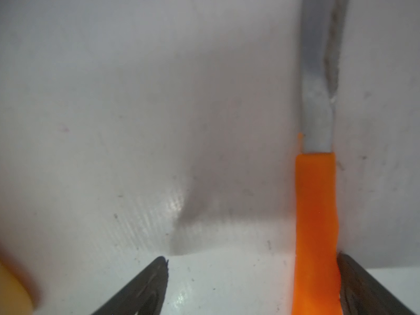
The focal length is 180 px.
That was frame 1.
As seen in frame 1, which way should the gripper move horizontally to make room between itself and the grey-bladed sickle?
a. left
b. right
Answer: a.
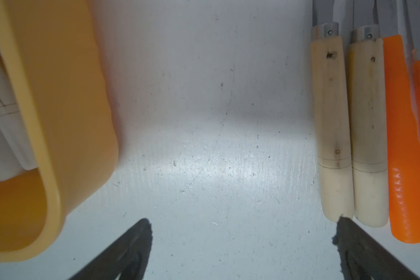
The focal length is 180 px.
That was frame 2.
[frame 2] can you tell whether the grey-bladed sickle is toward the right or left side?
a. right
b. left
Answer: a.
